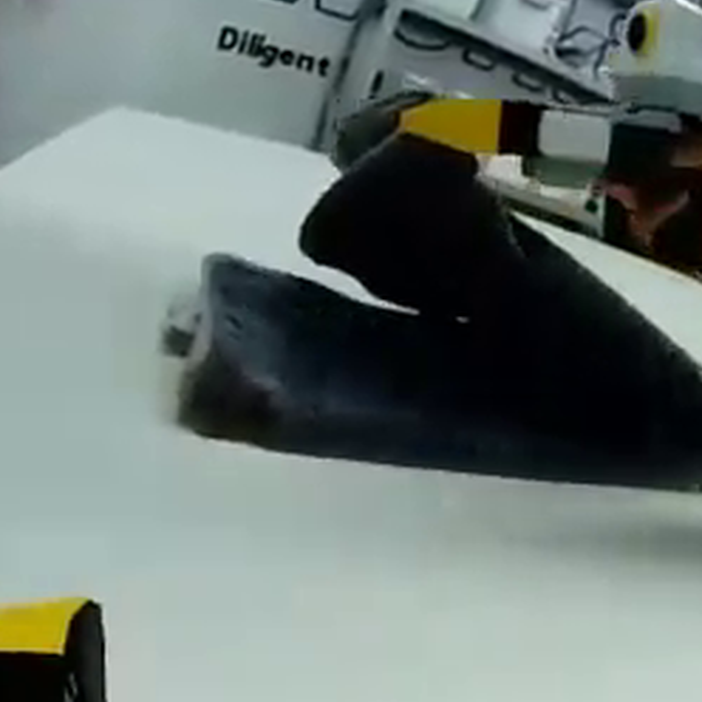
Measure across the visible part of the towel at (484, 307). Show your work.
Physical span ≈ 14.5 cm
Endpoints: (466, 471), (497, 195)
Span in pixels = √((497 - 466)² + (471 - 195)²) = 278 px
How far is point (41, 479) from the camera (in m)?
0.183
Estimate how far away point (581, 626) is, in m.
0.224
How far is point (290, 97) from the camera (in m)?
2.517
